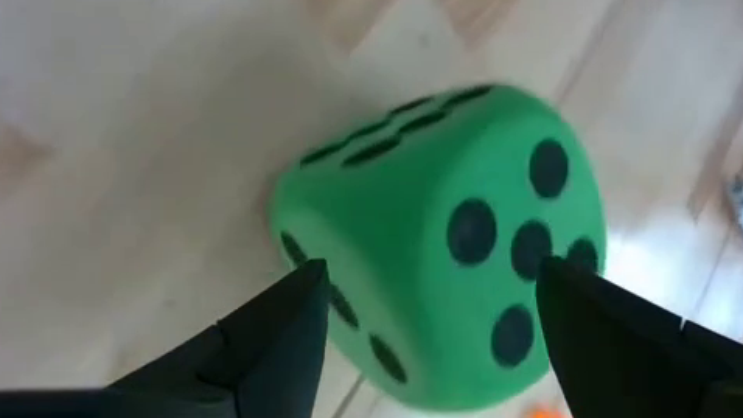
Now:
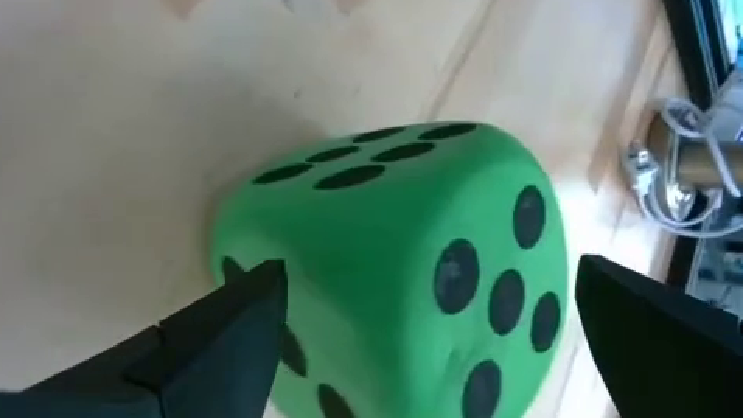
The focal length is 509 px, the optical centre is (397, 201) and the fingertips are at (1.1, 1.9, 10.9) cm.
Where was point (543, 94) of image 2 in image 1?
[643, 124]
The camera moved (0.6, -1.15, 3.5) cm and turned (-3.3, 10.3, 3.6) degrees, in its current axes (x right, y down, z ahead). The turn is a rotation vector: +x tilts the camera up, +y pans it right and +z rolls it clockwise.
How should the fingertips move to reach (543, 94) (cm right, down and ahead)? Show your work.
In image 1: (643, 124)
Lens distortion: small
Corrected for the turn = (643, 124) rotated by (3.3, -10.3, -3.6) degrees = (534, 88)
Shift in x = 534 - 543 = -9 px, too small to triangulate
Depth ~ 29.3 cm
Right of the camera = (x - centre x) * depth / focal length = (543 - 397) * 29.3 / 509 = 8.4 cm
Down from the camera = (y - centre y) * depth / focal length = (94 - 201) * 29.3 / 509 = -6.2 cm
Offset = (right, down, depth) - fingertips = (8.4, -6.2, 29.3) - (1.1, 1.9, 10.9) = (7.3, -8.1, 18.4) cm
Between the fingers? no
